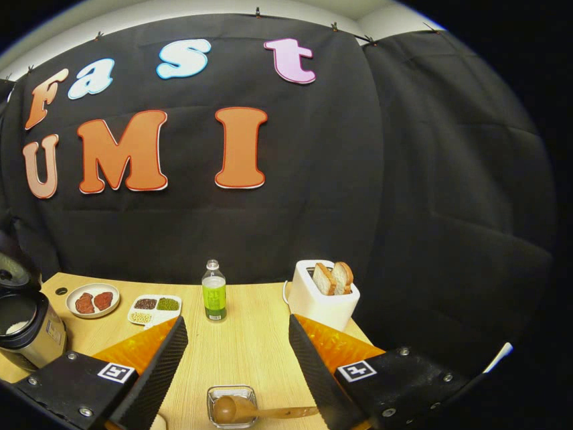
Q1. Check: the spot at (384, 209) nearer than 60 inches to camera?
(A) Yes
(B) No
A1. A

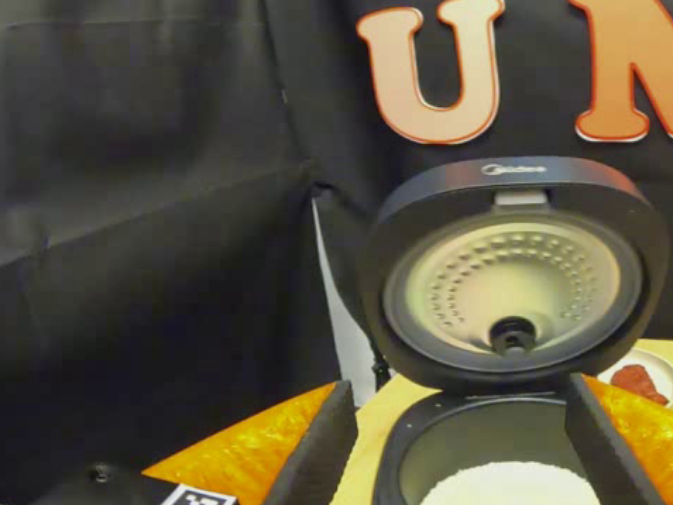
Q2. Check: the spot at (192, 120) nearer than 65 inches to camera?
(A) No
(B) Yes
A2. B

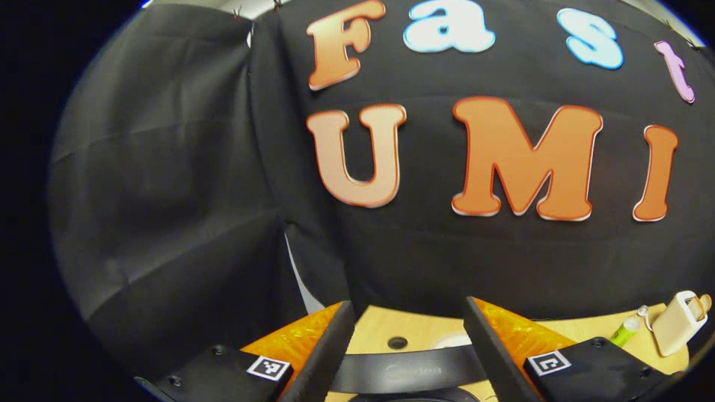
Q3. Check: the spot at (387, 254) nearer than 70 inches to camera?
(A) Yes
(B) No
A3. A

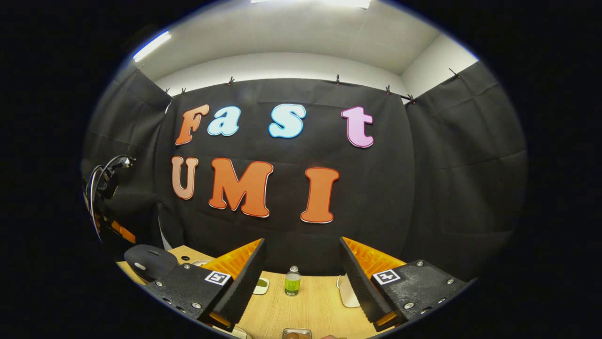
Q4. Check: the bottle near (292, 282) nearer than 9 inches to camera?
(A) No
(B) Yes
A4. A

